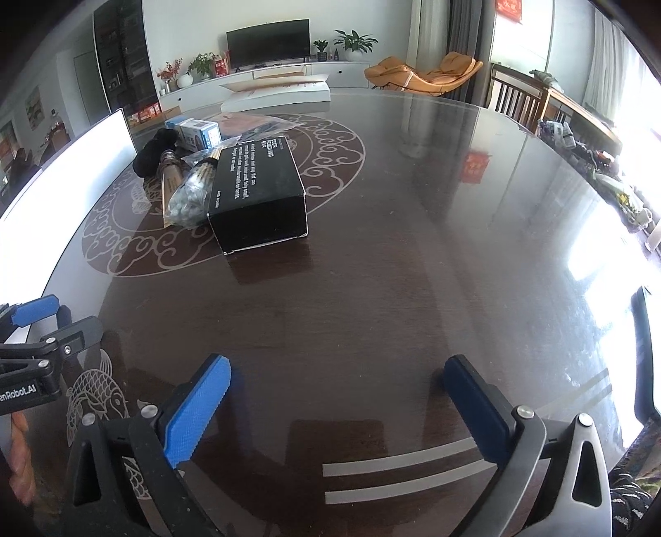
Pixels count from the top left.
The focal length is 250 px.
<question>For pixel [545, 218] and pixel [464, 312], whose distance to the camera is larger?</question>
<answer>pixel [545, 218]</answer>
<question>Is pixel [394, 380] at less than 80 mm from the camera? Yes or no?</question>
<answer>No.</answer>
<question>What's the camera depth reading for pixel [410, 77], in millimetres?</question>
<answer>1298</answer>
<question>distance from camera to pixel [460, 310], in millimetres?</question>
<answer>131</answer>
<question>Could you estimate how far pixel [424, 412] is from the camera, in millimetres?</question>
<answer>100</answer>
